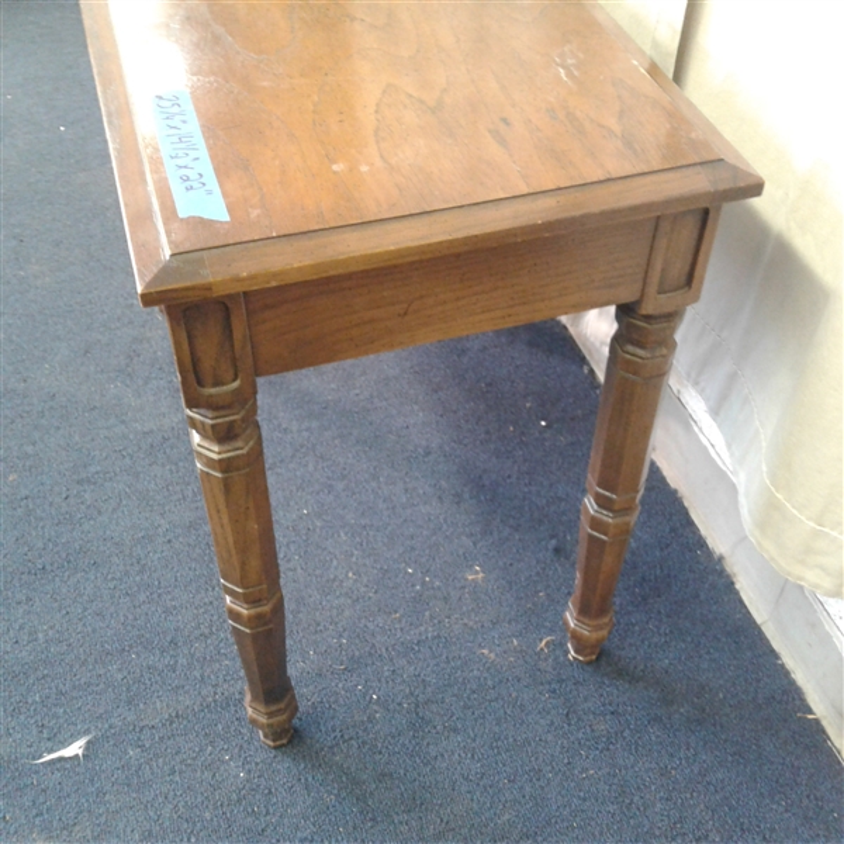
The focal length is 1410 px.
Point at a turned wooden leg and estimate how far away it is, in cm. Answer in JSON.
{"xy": [238, 498], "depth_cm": 123.3}
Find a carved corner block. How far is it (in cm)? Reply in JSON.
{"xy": [678, 260], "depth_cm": 121.6}
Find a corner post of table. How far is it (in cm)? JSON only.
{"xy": [632, 418], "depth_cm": 133.4}
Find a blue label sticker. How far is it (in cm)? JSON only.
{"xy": [187, 158], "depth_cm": 114.8}
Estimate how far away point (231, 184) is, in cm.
112.9
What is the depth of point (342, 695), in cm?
157.9
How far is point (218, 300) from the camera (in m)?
1.094
